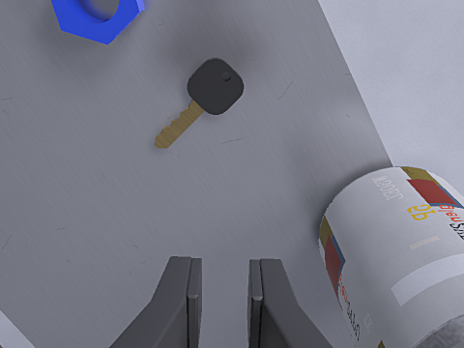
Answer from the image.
Measured from the fingertips, the can is 3.3 inches away.
Aligning the claw with the key in the gripper's frame takes 0.4 inches to the left and 0.7 inches up.
Centering the claw on the point at (41, 336) means moving it 4.1 inches to the left and 4.7 inches down.
Measured left/right from the fingertips, the point at (104, 297) sits 2.6 inches to the left.
